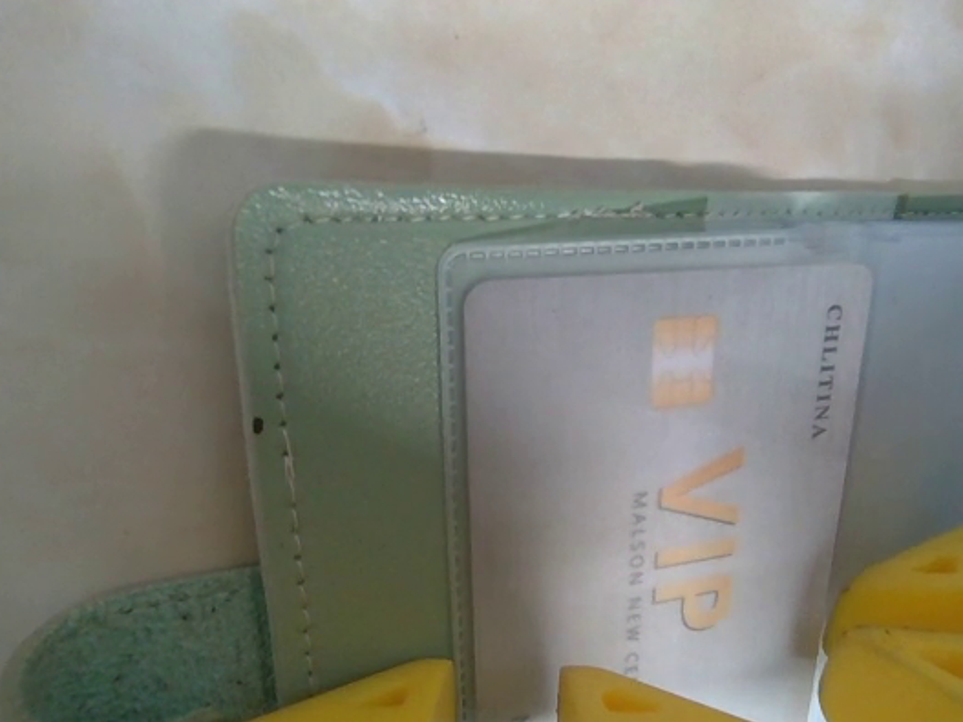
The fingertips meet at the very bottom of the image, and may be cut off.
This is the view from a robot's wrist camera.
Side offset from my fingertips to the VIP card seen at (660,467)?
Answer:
I'd say 20 mm to the right.
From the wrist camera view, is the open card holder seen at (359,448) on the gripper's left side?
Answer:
yes
